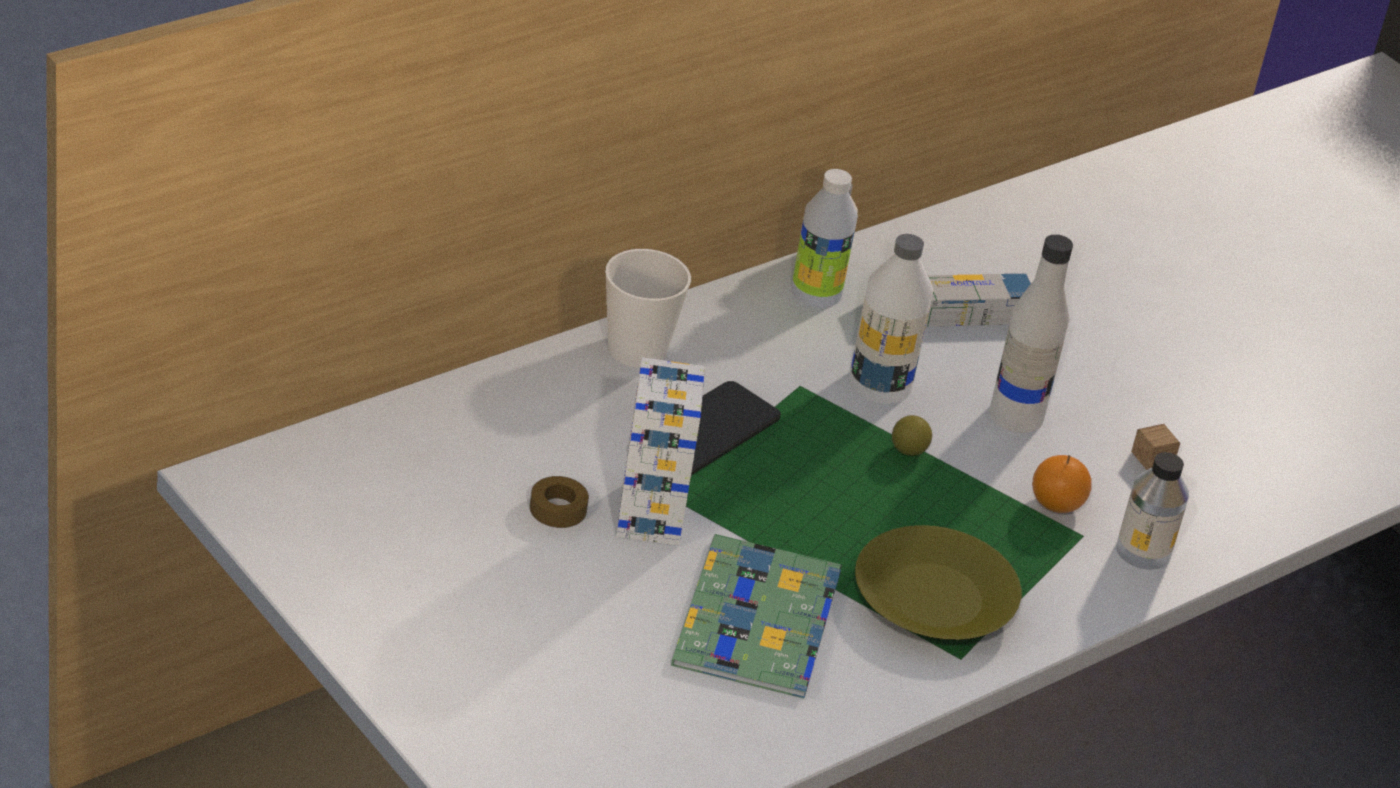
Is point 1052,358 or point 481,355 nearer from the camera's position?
point 1052,358

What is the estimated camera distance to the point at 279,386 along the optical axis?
11.220 ft

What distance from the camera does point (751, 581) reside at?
3.055 m

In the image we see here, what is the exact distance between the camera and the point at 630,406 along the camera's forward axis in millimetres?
3262

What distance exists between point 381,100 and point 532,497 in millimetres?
476

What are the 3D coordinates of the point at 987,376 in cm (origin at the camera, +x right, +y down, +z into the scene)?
(31.5, -1.9, 338.3)

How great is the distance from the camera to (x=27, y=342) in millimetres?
4223

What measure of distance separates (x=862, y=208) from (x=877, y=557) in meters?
0.883

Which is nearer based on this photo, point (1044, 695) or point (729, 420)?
point (729, 420)

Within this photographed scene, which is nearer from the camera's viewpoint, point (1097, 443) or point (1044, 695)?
point (1097, 443)

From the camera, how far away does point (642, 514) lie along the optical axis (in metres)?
3.073

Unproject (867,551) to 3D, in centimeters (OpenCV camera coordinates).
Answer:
(16.8, 15.8, 309.4)

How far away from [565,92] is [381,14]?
0.304m

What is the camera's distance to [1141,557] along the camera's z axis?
3154mm

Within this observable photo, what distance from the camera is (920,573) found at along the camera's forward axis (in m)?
3.105

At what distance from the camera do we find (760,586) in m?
3.051

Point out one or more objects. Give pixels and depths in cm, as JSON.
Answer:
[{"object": "block", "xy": [1153, 444], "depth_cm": 327.1}, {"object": "bottle", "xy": [1154, 514], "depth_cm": 311.8}]

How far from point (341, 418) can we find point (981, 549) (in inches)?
26.43
